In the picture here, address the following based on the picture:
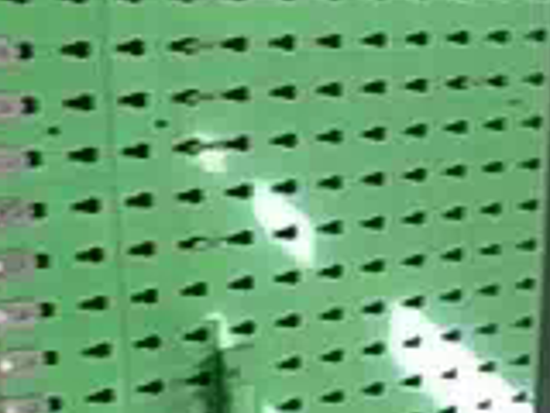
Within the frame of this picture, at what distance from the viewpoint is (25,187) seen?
2.309ft

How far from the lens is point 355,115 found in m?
0.773

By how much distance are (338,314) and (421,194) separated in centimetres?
16.2

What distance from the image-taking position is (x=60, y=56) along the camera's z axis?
68.0 cm

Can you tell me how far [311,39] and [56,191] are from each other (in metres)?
0.286

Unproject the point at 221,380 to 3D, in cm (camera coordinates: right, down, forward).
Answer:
(-5.3, 17.7, 78.8)

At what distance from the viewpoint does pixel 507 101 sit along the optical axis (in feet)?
2.686

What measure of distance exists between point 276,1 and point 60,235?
306 millimetres

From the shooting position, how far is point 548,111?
32.94 inches

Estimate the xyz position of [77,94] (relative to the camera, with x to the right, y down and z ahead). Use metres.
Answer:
(-0.183, -0.105, 0.695)

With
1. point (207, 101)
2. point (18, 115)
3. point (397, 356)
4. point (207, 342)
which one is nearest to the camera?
point (18, 115)

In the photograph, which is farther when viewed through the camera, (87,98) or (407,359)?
(407,359)

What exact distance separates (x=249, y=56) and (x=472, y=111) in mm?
263

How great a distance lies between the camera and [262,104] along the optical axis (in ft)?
2.440

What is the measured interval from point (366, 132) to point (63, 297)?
1.148ft

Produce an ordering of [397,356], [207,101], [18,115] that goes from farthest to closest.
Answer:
[397,356], [207,101], [18,115]

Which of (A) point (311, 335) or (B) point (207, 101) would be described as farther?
(A) point (311, 335)

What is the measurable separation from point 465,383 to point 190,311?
35.3 centimetres

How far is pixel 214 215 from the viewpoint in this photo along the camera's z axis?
29.95 inches

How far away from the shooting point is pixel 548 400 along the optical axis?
1.039 meters

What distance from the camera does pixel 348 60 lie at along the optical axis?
757 millimetres

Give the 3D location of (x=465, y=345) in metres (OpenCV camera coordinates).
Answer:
(0.227, 0.164, 0.887)

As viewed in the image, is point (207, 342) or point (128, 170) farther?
point (207, 342)
